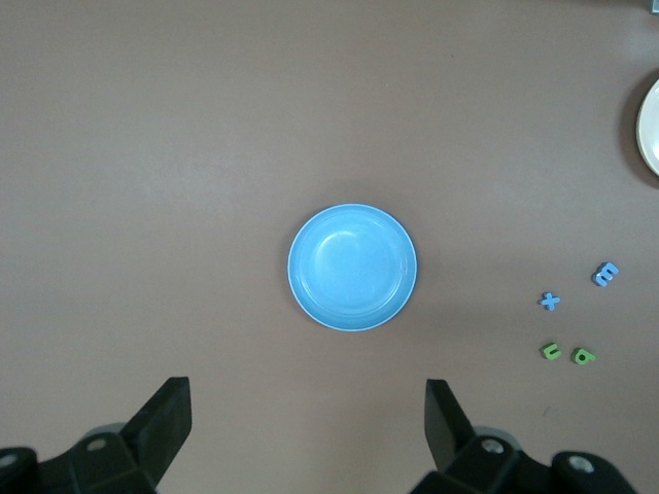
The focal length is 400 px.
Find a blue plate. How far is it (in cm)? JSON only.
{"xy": [351, 257], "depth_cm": 63.6}
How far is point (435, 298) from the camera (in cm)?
64.9
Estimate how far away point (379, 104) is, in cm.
61.9
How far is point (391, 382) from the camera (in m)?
0.662
